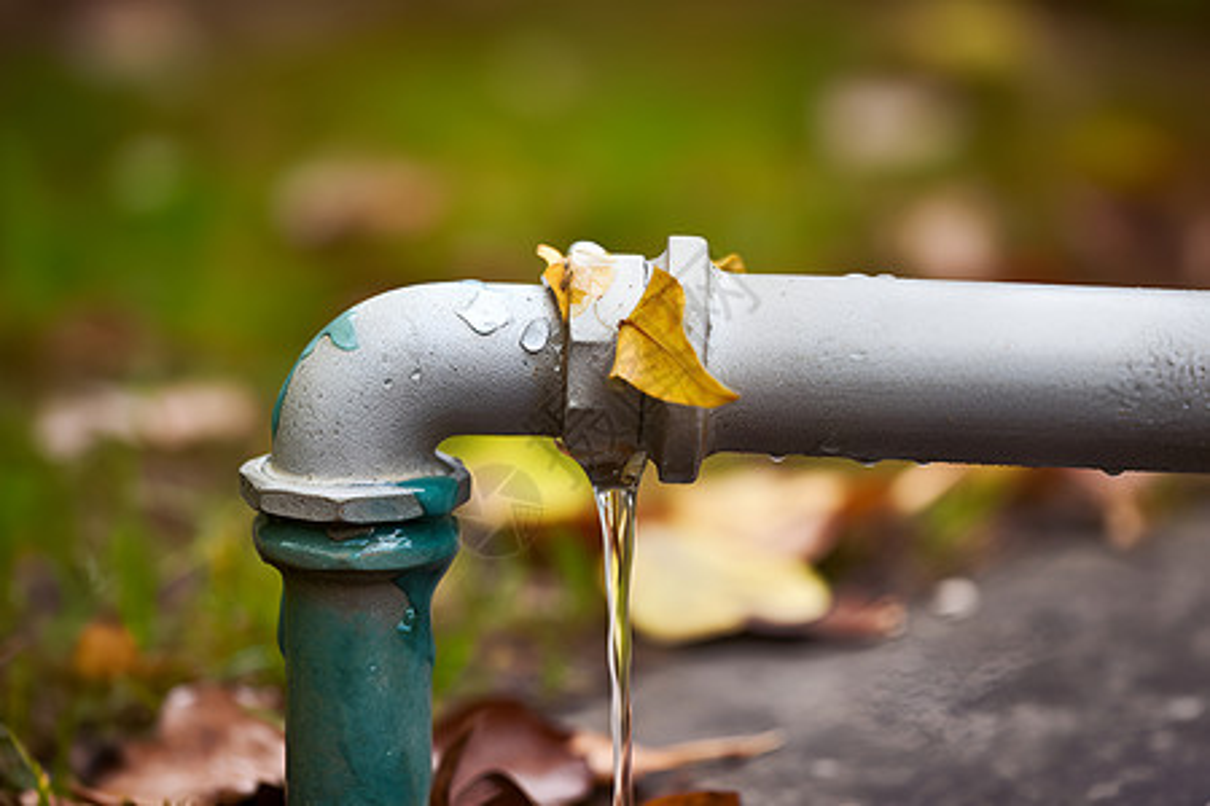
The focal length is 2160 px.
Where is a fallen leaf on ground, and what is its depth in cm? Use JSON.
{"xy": [146, 417], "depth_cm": 83.9}
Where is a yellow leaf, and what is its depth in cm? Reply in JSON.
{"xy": [665, 350], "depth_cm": 44.1}
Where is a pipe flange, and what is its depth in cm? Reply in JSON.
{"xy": [676, 420], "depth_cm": 44.7}
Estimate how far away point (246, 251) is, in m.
1.089
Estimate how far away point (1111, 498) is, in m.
0.748
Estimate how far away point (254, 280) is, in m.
1.045
